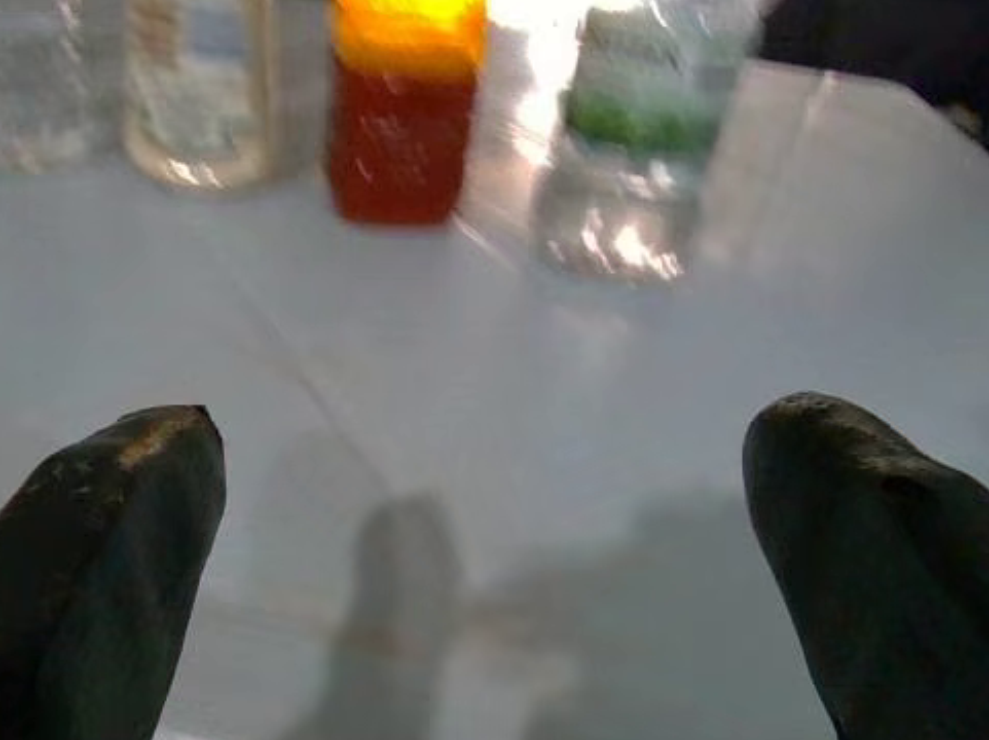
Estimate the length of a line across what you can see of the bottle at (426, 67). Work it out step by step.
Physical span ≈ 5.0 cm
Edges: (335, 66), (477, 68)
Apparent span = sqrt((477 - 335)^2 + (68 - 66)^2) = 142 px
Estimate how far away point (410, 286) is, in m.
0.282
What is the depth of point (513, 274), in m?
0.298
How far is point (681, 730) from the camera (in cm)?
14.8
